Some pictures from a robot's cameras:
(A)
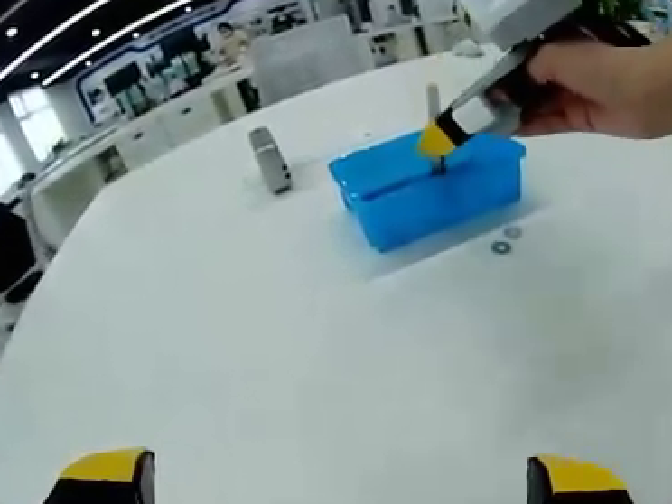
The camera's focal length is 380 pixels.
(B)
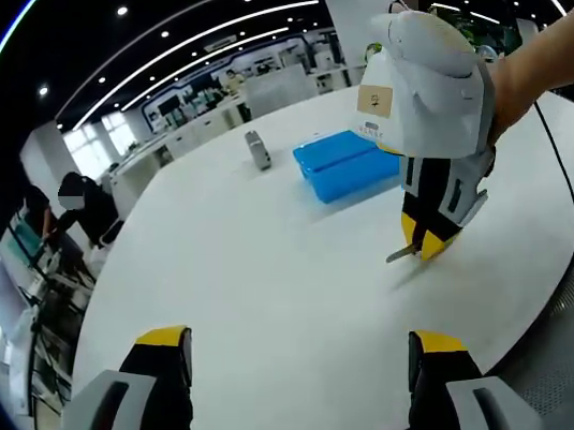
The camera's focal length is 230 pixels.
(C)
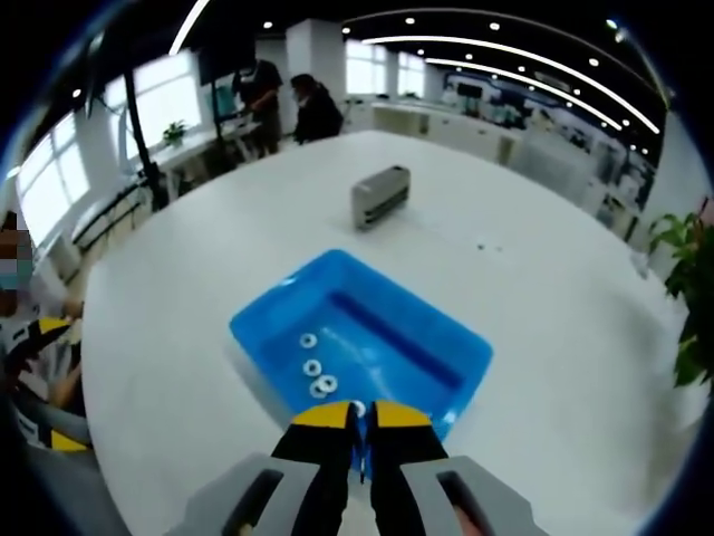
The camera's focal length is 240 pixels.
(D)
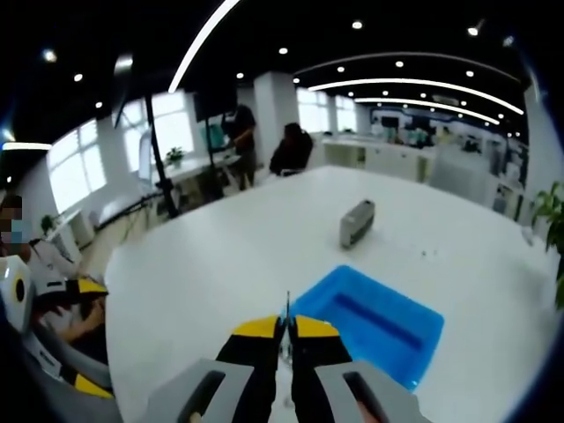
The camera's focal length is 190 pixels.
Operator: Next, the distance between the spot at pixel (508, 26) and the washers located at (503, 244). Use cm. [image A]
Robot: A straight line from the spot at pixel (508, 26) to the washers located at (503, 244) would be 17cm long.
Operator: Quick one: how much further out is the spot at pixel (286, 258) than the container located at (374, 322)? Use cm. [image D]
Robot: From the viewpoint, the spot at pixel (286, 258) is farther than the container located at (374, 322) by approximately 15cm.
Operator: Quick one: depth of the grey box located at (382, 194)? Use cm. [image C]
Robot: The grey box located at (382, 194) is at a depth of 31cm.
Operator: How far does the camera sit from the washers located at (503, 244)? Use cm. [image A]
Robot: The washers located at (503, 244) sits 29cm from the camera.
